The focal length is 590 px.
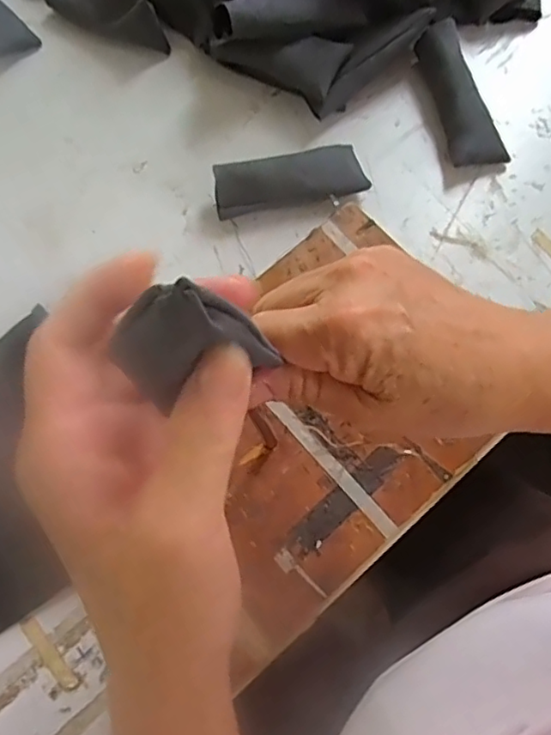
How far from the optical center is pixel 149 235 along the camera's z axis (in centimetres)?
41.9

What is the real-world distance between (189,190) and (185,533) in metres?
0.327

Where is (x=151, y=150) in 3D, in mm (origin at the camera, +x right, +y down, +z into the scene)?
(-92, -161, 439)

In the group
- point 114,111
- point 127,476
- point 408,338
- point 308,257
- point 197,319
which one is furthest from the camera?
point 114,111

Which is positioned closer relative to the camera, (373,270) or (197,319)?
(197,319)

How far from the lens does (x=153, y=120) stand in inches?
17.51

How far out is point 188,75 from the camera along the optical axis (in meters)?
0.454

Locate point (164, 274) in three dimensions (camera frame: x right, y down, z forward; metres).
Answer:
(-0.078, -0.065, 0.415)

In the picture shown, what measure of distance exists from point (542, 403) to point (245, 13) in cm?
33.1

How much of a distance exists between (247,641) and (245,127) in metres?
0.350

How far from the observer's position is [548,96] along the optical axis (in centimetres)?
43.7

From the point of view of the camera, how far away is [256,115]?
1.456 ft

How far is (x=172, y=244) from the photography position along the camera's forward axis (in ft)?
1.372

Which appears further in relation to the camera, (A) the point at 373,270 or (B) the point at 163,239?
(B) the point at 163,239

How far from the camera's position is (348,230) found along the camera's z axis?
0.402 meters

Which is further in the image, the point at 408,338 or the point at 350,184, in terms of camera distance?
the point at 350,184

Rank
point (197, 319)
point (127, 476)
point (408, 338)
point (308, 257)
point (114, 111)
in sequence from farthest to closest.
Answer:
point (114, 111)
point (308, 257)
point (408, 338)
point (127, 476)
point (197, 319)

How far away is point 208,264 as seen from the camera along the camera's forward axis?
413mm

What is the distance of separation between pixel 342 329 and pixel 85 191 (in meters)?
0.312

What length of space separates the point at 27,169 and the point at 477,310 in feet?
1.187

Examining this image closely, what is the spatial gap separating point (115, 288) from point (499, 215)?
325 millimetres

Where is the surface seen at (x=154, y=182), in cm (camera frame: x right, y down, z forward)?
(-8.9, -13.5, 43.2)

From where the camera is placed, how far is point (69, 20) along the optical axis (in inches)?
18.44
